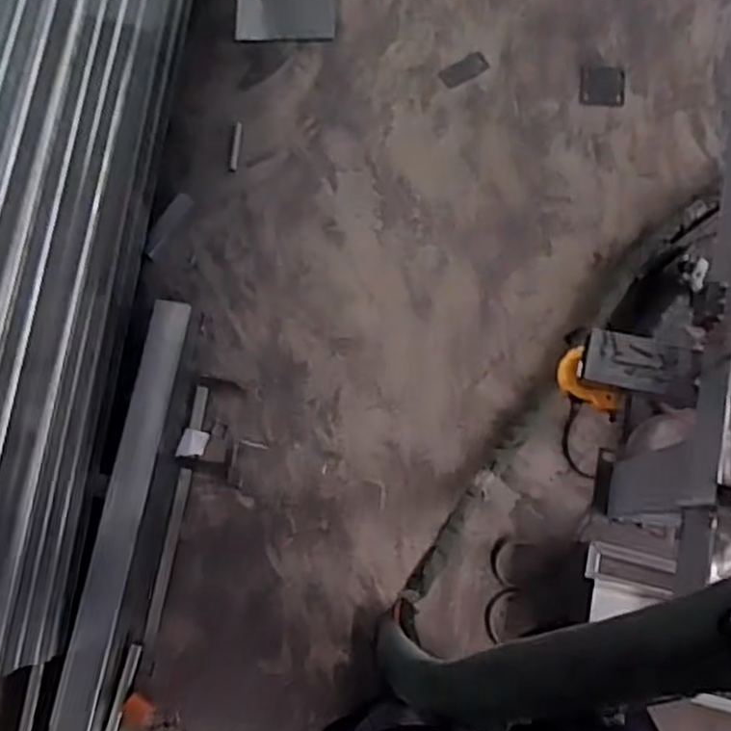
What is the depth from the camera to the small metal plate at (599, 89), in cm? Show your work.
Opposite edges: (579, 86), (625, 86)
Physical size across the line of sight ≈ 10.6 cm
Size in the image = 625 - 579 = 46 px
Focal length ≈ 690 px
Distance from the camera = focal length · physical size / size in the image = 690 · 10.6 / 46 = 159.0 cm
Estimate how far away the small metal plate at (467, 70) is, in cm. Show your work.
Opposite edges: (442, 83), (486, 58)
Physical size across the line of sight ≈ 11.7 cm
Size in the image = √((486 - 442)² + (83 - 58)²) = 51 px
Distance from the camera = focal length · physical size / size in the image = 690 · 11.7 / 51 = 158.3 cm
